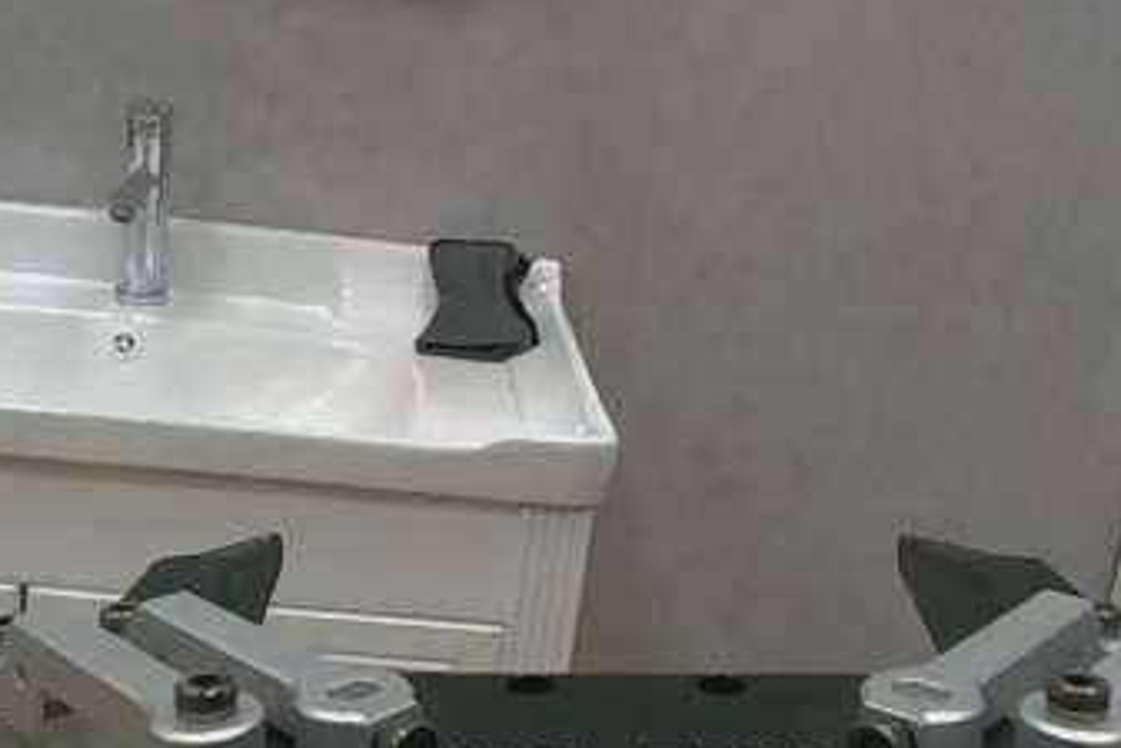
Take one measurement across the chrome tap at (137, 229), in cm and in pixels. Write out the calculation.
Actual size: about 19.0 cm
Edge pixels: (136, 304), (141, 101)
Apparent size = sqrt((141 - 136)^2 + (304 - 101)^2) = 203 px
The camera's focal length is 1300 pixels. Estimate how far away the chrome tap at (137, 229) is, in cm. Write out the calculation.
Depth = focal length * actual size / apparent size = 1300 * 19.0 / 203 = 121.7 cm
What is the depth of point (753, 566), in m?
1.38
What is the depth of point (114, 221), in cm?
124.1
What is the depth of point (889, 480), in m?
1.37
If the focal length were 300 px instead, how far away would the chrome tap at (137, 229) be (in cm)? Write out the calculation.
Depth = focal length * actual size / apparent size = 300 * 19.0 / 203 = 28.1 cm
